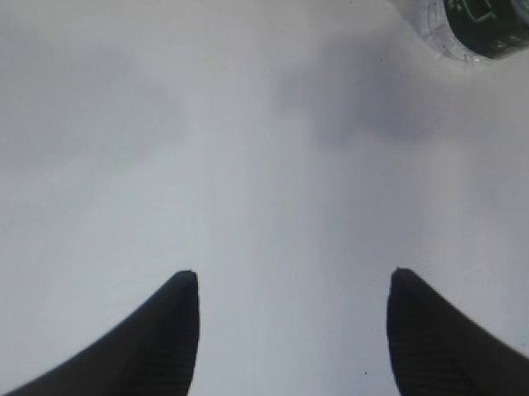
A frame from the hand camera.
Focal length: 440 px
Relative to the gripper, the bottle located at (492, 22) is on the right.
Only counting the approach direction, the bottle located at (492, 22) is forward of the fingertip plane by 123 mm.
